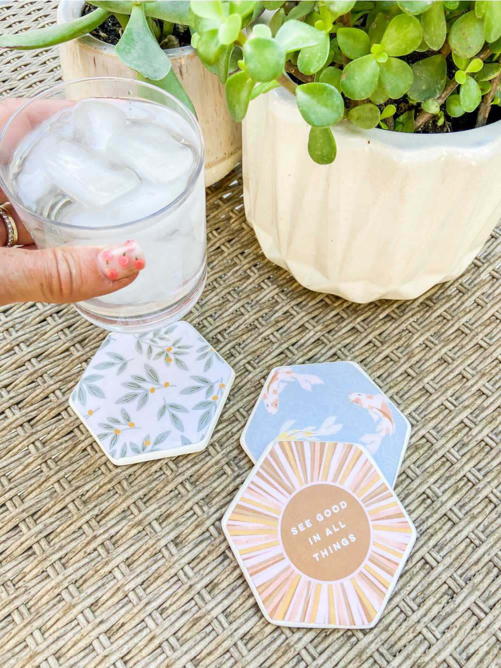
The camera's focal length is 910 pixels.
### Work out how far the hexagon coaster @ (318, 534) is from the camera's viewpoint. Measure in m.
about 0.491 m

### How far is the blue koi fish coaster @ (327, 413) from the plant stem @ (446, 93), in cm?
about 18.9 cm

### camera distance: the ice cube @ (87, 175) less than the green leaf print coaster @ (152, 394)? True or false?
true

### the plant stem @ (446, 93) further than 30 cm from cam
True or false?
true

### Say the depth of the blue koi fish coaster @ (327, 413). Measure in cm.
about 53.1 cm

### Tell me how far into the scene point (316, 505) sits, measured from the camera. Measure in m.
about 0.498 m

